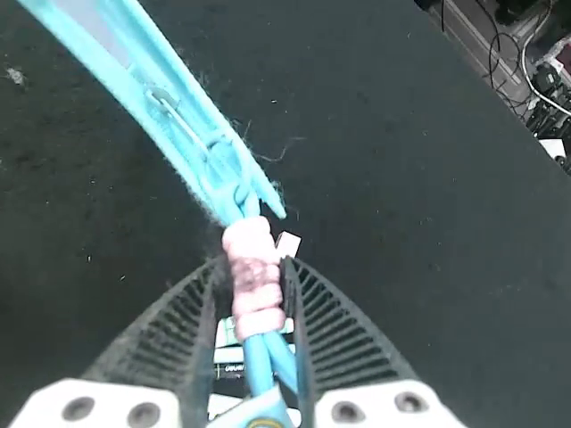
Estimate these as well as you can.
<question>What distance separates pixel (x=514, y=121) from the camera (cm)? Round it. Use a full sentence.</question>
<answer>Along the camera's viewing axis, pixel (x=514, y=121) is 45cm out.</answer>
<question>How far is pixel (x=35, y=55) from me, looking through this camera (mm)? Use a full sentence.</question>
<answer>The range from the camera to pixel (x=35, y=55) is 321mm.</answer>
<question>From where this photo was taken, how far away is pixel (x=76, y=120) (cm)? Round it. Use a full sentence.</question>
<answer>The estimated depth of pixel (x=76, y=120) from the camera is 32cm.</answer>
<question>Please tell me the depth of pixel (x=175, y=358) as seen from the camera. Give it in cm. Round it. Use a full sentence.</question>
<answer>Pixel (x=175, y=358) sits 8cm from the camera.</answer>
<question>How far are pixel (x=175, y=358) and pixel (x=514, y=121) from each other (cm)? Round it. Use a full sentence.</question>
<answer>Measured in 3D, the distance from pixel (x=175, y=358) to pixel (x=514, y=121) is 48cm.</answer>
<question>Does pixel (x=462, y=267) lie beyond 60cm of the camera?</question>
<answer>no</answer>
